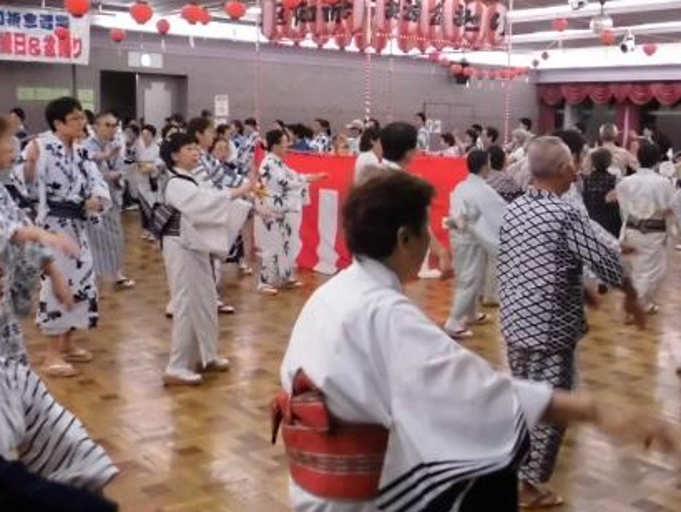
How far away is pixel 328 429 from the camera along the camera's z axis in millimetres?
1496

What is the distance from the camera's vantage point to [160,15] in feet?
42.4

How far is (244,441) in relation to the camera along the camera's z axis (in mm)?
3580

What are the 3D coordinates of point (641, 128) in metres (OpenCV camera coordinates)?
(6.82, -2.87, 18.30)

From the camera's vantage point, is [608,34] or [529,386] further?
[608,34]

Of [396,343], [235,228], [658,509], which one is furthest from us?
[235,228]

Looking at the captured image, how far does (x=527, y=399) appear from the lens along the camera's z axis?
1.46m

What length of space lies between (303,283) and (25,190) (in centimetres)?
307

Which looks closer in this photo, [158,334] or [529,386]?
[529,386]

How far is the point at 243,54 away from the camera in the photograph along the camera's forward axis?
14.6 metres

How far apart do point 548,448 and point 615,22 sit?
11140 mm

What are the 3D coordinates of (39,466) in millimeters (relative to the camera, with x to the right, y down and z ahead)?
(-488, 340, 1355)

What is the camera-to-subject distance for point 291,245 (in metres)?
6.88

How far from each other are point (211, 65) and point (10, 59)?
380cm

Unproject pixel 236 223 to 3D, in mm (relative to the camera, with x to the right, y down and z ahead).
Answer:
(-556, -175, 4417)

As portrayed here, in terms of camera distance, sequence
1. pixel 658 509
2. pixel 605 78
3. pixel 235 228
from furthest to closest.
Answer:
pixel 605 78
pixel 235 228
pixel 658 509

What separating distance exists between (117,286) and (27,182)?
2481mm

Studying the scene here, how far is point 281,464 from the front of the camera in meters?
3.33

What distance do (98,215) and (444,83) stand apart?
13.6m

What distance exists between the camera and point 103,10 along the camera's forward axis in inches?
487

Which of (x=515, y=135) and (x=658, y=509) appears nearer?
(x=658, y=509)

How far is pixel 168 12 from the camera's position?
12.6 m

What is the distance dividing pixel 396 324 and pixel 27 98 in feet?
39.6
